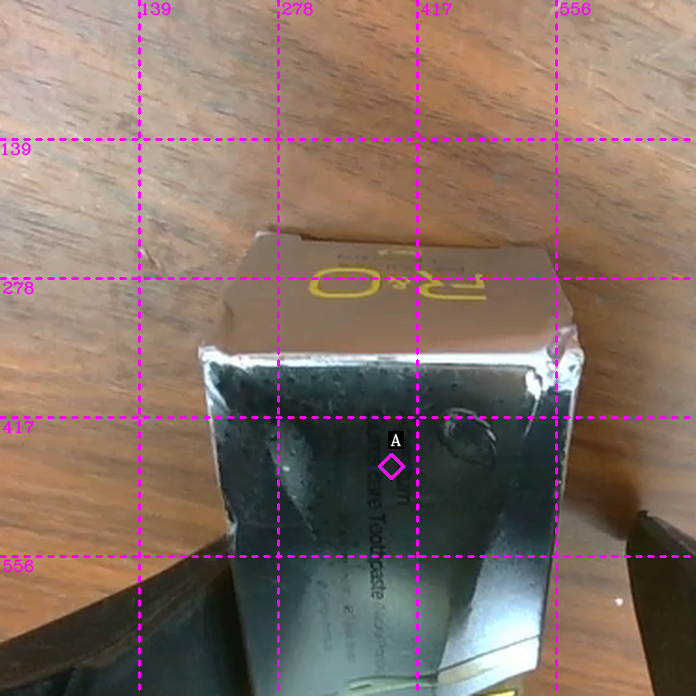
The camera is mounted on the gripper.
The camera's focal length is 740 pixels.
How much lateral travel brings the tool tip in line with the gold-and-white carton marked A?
Approximately 0.3 inches left.

